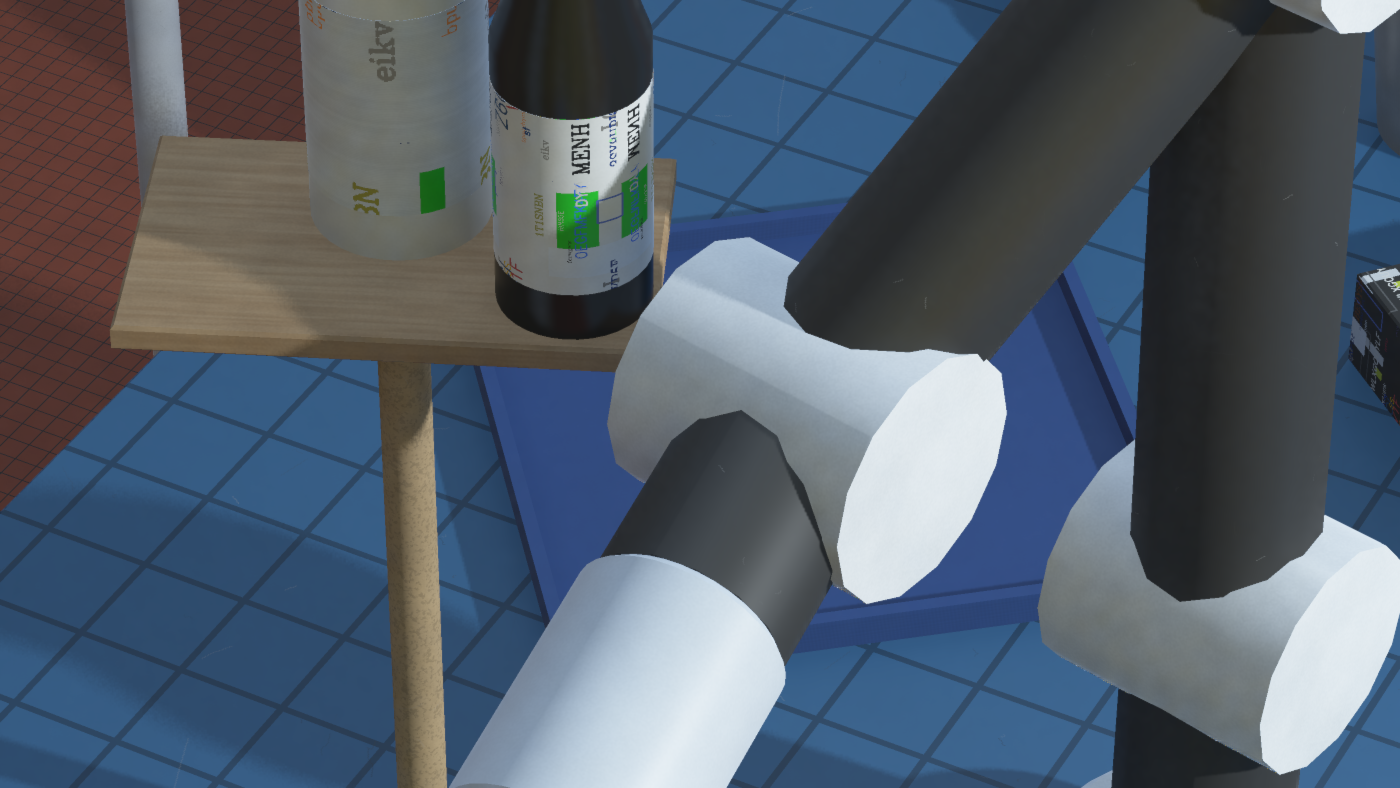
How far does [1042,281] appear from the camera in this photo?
1321mm

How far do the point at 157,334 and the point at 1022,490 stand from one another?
1.344 feet

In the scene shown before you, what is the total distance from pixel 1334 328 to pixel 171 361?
0.511 m

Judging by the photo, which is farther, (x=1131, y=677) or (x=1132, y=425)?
(x=1132, y=425)

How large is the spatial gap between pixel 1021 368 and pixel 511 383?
0.563ft

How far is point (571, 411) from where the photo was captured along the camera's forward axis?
68.42 inches

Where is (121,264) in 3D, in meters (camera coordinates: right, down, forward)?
(-0.350, -0.078, 3.154)

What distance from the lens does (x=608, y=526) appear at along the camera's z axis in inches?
66.62

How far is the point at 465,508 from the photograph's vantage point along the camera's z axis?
1.704 meters

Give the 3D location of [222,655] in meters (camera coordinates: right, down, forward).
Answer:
(-0.151, 0.083, 1.648)

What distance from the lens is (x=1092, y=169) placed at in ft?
4.277

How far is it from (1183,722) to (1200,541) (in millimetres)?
68

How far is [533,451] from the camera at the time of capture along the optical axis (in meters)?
1.722

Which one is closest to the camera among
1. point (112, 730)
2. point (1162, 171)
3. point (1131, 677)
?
point (1162, 171)

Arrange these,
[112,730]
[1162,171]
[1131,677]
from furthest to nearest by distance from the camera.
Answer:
[112,730] → [1131,677] → [1162,171]

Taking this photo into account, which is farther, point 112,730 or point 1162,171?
point 112,730

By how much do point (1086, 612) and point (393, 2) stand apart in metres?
0.267

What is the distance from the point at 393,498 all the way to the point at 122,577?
23.6 cm

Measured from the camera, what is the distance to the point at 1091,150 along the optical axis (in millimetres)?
1301

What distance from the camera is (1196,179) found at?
1.344 metres

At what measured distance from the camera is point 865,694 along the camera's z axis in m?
1.634

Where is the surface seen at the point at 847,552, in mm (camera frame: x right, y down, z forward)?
(37, 40, 1315)

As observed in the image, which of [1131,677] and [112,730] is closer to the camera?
[1131,677]
